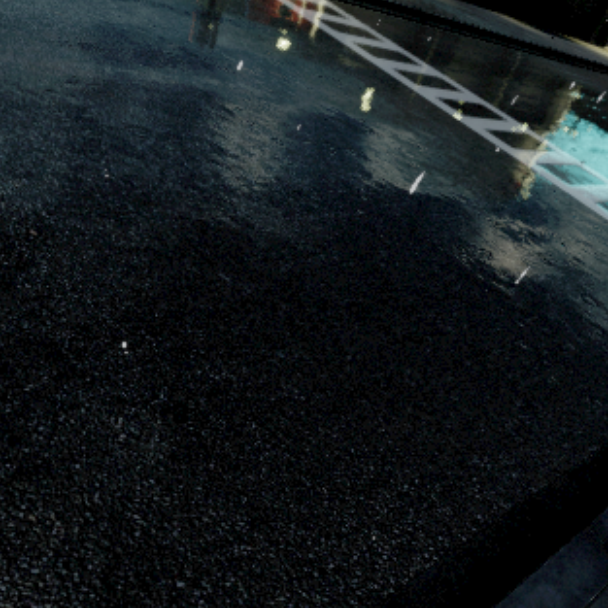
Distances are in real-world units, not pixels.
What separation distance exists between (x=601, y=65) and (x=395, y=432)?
34.3 m

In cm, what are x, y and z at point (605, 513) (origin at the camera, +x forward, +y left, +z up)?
(403, -207, -145)

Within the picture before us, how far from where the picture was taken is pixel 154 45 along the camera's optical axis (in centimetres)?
1009

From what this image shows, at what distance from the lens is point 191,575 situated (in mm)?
2957

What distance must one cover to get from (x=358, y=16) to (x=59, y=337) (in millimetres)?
17306

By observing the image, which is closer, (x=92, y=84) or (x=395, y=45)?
(x=92, y=84)

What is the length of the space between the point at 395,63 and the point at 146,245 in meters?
12.0

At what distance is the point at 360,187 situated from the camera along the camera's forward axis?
836 centimetres

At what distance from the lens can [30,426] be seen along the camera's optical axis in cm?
343

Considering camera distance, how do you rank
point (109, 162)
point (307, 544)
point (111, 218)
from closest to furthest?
point (307, 544) → point (111, 218) → point (109, 162)

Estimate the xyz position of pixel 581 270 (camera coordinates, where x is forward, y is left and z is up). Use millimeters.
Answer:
(8787, -3837, 379)

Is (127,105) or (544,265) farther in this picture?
(544,265)

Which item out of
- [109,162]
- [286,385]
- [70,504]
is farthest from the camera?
[109,162]

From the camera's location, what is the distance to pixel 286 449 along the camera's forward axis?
3947mm

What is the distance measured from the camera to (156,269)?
204 inches

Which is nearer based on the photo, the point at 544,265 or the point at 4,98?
the point at 4,98

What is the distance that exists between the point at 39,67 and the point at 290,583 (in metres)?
6.91

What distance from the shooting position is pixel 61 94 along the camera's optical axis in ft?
24.3

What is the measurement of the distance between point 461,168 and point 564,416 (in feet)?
20.1

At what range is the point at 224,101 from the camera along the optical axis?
361 inches

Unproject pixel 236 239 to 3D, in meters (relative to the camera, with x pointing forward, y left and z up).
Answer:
(6.06, 0.64, 0.54)

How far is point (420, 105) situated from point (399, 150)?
3.41m

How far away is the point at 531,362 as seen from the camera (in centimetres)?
610
